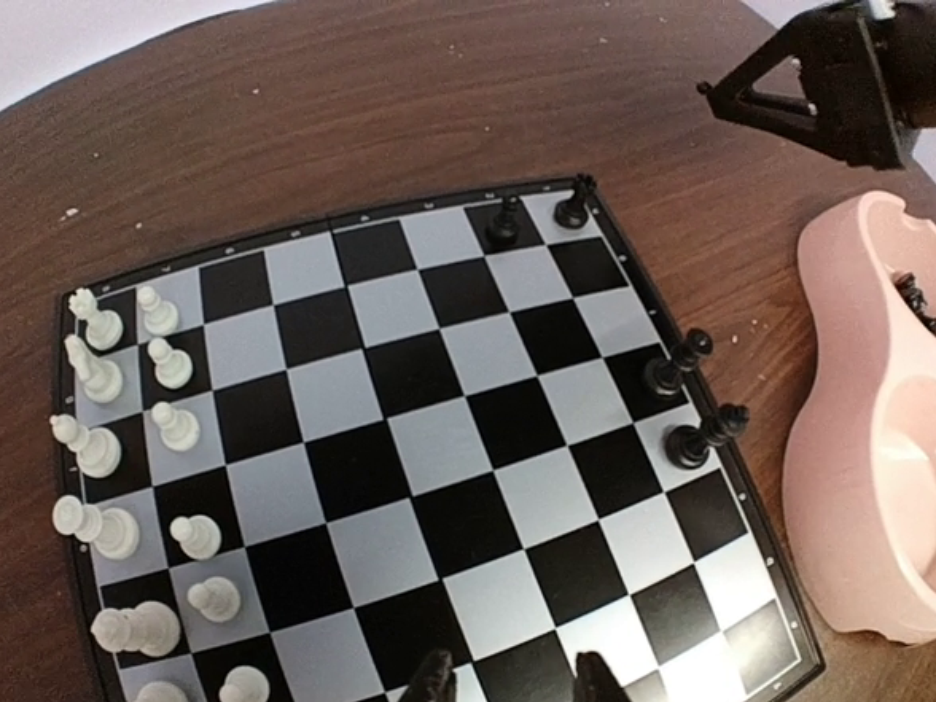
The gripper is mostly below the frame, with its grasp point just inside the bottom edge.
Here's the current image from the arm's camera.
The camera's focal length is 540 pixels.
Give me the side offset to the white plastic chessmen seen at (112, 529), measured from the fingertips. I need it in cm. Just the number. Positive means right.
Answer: -14.2
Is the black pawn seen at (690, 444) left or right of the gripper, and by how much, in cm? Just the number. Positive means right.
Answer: 6.9
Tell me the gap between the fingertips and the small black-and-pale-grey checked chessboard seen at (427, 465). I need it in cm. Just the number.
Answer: 11.1
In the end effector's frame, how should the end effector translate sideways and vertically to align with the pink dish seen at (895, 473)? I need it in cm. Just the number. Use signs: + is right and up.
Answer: 21.7, -5.6
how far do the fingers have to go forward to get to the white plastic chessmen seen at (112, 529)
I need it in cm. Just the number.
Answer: 5.2
